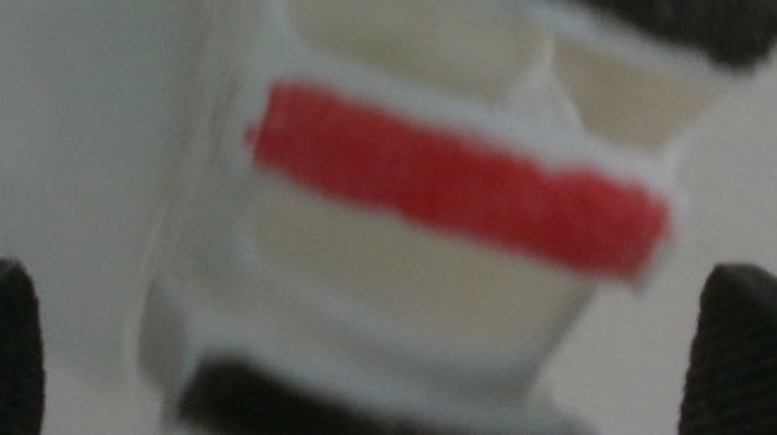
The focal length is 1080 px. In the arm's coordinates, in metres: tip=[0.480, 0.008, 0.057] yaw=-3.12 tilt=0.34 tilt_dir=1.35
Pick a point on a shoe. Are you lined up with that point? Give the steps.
Shoe: at (500, 84)
Where the gripper would land: (366, 345)
Offset right in the picture: about 0.013 m
Offset up in the picture: about 0.030 m
Picture right, in the arm's axes = (cos(yaw), sin(yaw)) = (cos(-3.12), sin(-3.12)) = (-1.000, -0.022)
Picture up, in the arm's axes = (-sin(yaw), cos(yaw)) = (0.022, -1.000)
Move = offset right * picture right + offset up * picture up = 0.013 * (-1.000, -0.022) + 0.030 * (0.022, -1.000) = (-0.012, -0.030) m
Target = tip + move = (0.480, 0.008) + (-0.012, -0.030) = (0.468, -0.022) m
Length of the move = sqrt((-0.012)^2 + (-0.030)^2) = 0.032 m
Lined up (within 0.02 m)? 0.032 >= 0.02, so no
